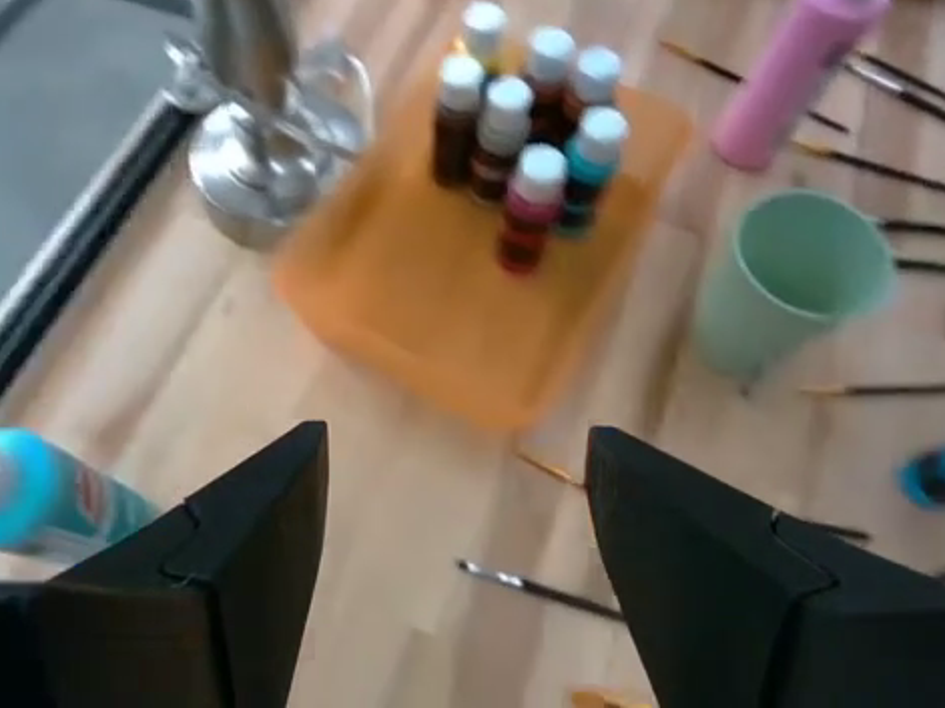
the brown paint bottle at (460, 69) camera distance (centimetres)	41.2
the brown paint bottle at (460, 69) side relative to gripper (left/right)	right
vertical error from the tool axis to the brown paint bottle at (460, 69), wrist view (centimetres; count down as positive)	-8.4
